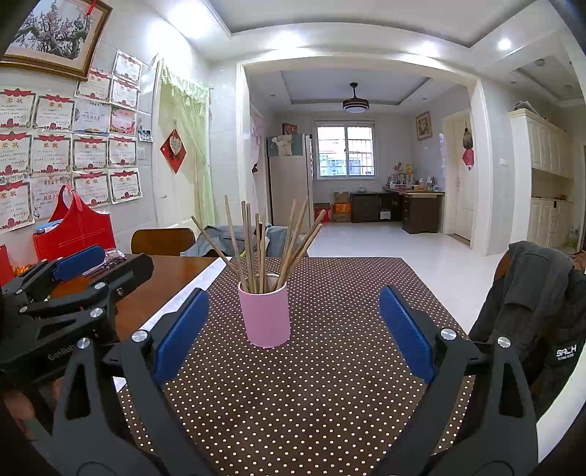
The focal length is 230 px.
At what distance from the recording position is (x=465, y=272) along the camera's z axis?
193.0 centimetres

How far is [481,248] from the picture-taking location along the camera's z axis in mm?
2228

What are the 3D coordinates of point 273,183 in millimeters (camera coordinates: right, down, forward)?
(-314, -742, 3812)

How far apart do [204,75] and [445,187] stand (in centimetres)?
372.8

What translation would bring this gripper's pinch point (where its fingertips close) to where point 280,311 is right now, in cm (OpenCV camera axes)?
(-1.9, 10.1, 22.5)

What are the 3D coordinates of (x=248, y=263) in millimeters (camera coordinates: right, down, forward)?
(-75, 63, 390)

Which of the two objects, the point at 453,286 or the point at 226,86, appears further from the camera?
the point at 226,86

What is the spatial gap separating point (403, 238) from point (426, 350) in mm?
3657

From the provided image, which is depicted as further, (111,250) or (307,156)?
(307,156)

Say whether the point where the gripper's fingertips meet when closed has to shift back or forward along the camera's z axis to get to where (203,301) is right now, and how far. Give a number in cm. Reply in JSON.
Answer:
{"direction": "back", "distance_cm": 2.7}

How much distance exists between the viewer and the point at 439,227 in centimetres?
334.6

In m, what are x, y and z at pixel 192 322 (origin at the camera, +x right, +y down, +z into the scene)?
(-0.045, 0.043, 0.089)

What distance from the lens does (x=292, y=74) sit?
2852mm

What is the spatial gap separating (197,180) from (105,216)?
1.545 meters

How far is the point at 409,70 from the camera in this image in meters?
1.999

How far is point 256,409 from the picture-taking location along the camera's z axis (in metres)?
0.229

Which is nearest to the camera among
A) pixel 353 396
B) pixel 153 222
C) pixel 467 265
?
pixel 353 396

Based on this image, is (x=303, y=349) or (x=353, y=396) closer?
(x=353, y=396)

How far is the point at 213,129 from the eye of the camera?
2.249 meters

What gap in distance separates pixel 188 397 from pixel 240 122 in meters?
2.451

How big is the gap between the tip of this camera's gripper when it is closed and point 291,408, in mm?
231

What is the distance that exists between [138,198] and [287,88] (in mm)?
3177

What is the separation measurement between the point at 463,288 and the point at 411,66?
2490mm

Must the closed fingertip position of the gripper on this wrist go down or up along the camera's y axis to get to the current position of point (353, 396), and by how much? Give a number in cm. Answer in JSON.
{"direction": "down", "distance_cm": 20.2}

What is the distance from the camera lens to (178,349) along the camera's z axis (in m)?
0.075

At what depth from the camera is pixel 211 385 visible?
0.266 metres

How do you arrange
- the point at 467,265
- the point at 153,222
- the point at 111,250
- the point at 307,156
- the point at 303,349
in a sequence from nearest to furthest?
the point at 303,349
the point at 111,250
the point at 153,222
the point at 467,265
the point at 307,156
